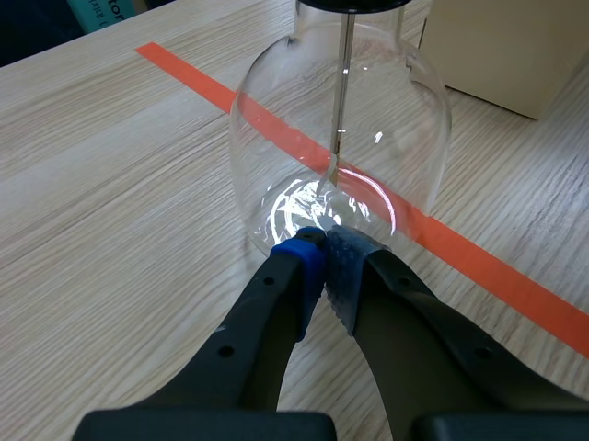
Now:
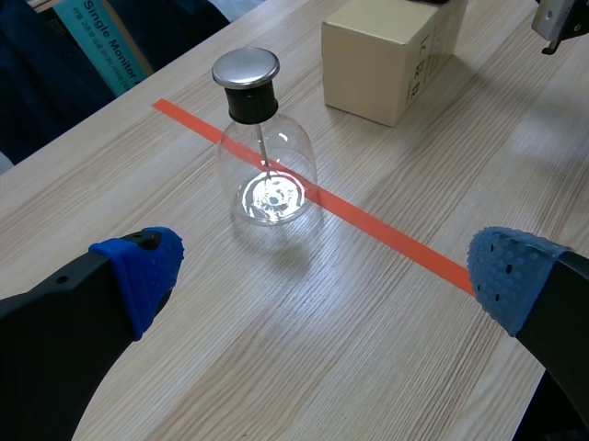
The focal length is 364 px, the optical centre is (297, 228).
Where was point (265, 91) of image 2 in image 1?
out of view
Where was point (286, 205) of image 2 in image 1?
hidden
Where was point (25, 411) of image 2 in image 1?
on the gripper
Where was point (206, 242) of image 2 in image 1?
[187, 293]
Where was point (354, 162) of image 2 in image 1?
[479, 171]
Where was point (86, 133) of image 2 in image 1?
[20, 76]
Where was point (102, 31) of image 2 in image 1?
out of view
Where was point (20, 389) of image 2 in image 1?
on the gripper
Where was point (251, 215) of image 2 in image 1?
hidden
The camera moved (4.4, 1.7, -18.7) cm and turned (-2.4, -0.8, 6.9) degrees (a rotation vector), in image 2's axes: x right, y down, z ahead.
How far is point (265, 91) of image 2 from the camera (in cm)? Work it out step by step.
Same point in image 1: out of view, so can't triangulate
Depth by eye ≈ 26.8 cm
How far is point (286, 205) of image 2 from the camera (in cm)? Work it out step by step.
Same point in image 1: hidden, so can't triangulate
Depth by eye ≈ 34.8 cm
